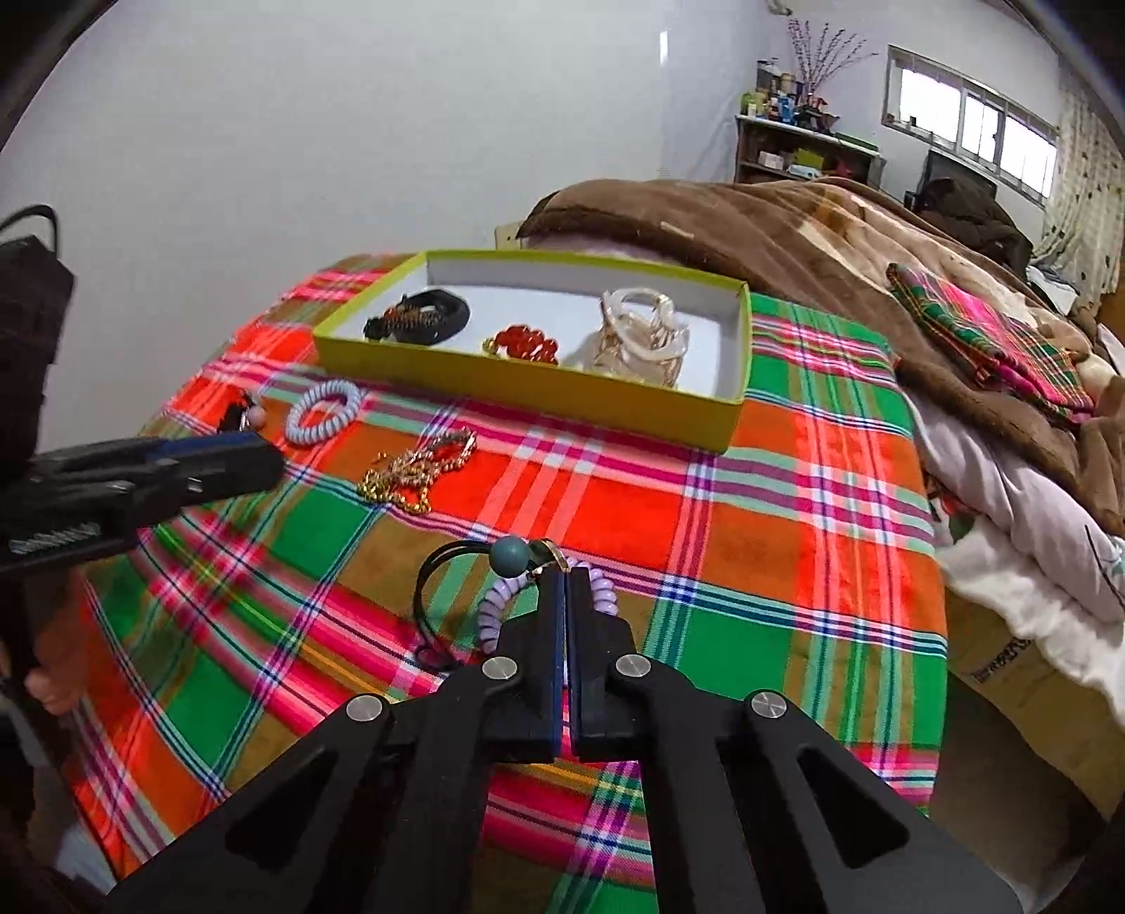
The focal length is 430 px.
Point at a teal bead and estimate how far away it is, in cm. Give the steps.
Position in the image: (510, 557)
Edge pixels: (509, 535), (509, 578)
Span in pixels = 578 − 535 = 43 px
Real span ≈ 1.3 cm
Depth = focal length × real span ÷ span in pixels = 430 × 1.3 ÷ 43 = 13.0 cm
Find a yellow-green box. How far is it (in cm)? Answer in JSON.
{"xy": [545, 290], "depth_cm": 33.2}
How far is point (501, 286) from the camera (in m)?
0.343
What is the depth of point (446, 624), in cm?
15.7
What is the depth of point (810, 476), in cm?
19.3
